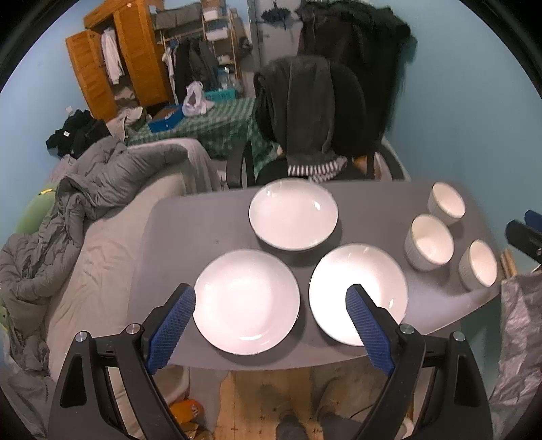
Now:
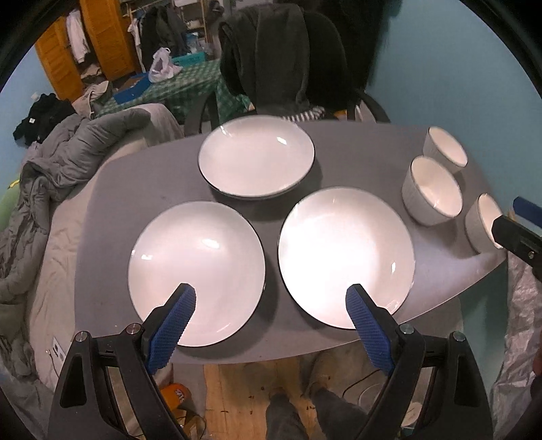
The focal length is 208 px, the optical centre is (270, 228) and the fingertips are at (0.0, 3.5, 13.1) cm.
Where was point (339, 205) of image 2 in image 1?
[353, 259]
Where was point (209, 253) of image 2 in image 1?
[256, 289]
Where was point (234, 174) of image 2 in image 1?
[277, 229]
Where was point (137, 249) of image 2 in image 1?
[200, 282]
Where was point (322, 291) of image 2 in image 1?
[338, 319]
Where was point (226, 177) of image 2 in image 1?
[270, 231]
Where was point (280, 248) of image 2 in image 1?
[310, 288]
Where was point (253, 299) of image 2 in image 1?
[288, 325]
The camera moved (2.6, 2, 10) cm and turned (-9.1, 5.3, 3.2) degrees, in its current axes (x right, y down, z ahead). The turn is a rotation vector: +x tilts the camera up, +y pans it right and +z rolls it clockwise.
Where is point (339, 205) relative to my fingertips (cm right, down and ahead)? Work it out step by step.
Same point in image 1: (353, 259)
Lens distortion: too large to triangulate
Depth by eye ≈ 26.1 cm
Right of the camera ≈ 9.1 cm
Down from the camera ≈ -3.0 cm
From the fingertips = (right, down, depth) − fingertips = (9.1, -3.0, 26.1) − (0.0, 3.5, 13.1) = (9.1, -6.5, 13.0) cm
Would the fingertips close on that exact spot? no
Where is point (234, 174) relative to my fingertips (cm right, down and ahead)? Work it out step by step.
Same point in image 1: (277, 229)
Lens distortion: small
Without the rotation = (277, 229) rotated by (9.1, -5.3, -3.2) degrees = (257, 196)
Parallax in x = 257 − 234 = 23 px
Pixels from centre = 257 − 270 = -13 px
Depth = (focal length × move right − pixels from centre × move ahead) ÷ parallax = (208 × 2.6 − (-13) × 10) ÷ 23 = (540.8 − (-130)) ÷ 23 = 670.8 ÷ 23 = 29.2 cm
Right of the camera ≈ -5.2 cm
Down from the camera ≈ -7.7 cm
From the fingertips = (right, down, depth) − fingertips = (-5.2, -7.7, 29.2) − (0.0, 3.5, 13.1) = (-5.2, -11.2, 16.1) cm
Would the fingertips close on that exact spot? no
